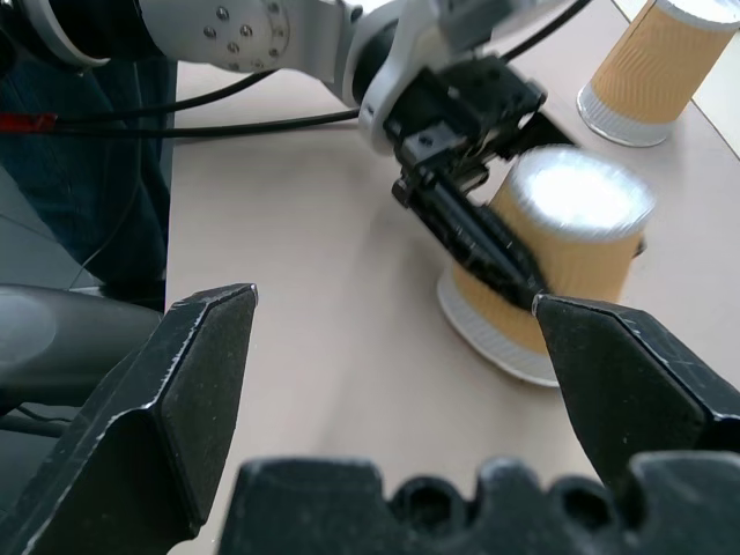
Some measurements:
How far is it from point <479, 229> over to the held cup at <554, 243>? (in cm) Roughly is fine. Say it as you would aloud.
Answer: three centimetres
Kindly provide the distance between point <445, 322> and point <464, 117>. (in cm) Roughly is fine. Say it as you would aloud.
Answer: ten centimetres
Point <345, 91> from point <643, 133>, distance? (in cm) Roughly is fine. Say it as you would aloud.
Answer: twenty-three centimetres
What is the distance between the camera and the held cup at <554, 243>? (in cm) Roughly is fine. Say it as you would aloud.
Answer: seventeen centimetres
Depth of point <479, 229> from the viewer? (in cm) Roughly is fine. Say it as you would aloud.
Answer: eighteen centimetres
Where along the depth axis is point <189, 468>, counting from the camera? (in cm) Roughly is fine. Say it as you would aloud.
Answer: six centimetres
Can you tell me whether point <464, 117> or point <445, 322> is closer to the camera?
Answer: point <464, 117>
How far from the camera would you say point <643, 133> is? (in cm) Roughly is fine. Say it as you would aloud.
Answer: thirty-three centimetres
